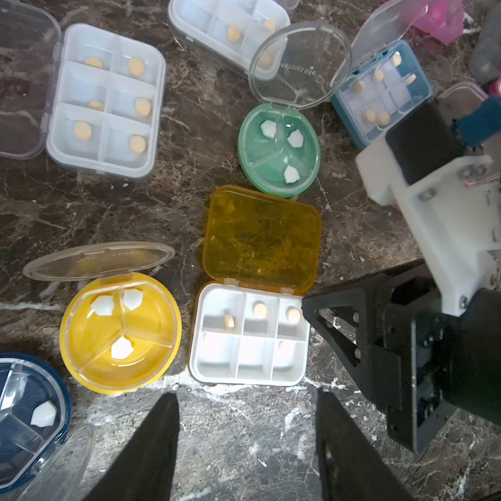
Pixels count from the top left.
- Lateral alignment with the blue box near column 382, row 92: which direction should the gripper move?
- Right
- On the image's horizontal axis, does the white six-cell box near column 107, row 99 fall left or right of the blue box near column 382, row 92?
- Left
- The white six-cell box near column 107, row 99 doesn't move. Which direction in the frame, up or down, does the yellow round pillbox near column 121, row 331 have to travel to reach it?
- Up
- Left or right: which lateral move takes the gripper away from the yellow round pillbox near column 121, row 331?
- Right
- The direction from the blue box near column 382, row 92 to the yellow round pillbox near column 121, row 331 in the image: down or up?
- Down
